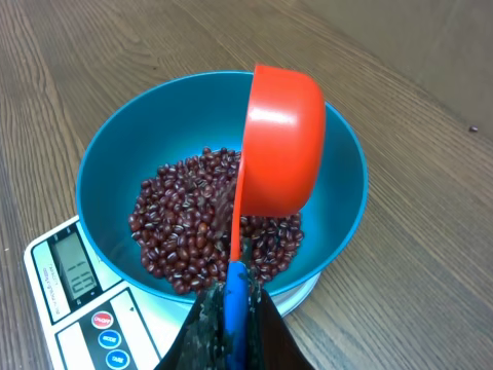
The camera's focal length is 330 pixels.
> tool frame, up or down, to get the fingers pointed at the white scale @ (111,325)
It's down in the gripper's frame.
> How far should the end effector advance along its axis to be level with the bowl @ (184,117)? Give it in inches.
7.3 in along the approach axis.
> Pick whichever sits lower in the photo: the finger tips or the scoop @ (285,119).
The finger tips are lower in the photo.
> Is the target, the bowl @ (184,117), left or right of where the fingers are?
Looks like left.
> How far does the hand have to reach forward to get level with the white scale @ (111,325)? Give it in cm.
About 9.1 cm.
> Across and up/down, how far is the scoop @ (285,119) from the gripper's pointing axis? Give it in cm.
It's 1.5 cm to the right and 4.0 cm up.
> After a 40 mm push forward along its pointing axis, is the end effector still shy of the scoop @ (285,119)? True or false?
true
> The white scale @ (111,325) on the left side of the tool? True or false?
true
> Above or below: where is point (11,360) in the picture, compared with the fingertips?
Point (11,360) appears below the fingertips in the picture.
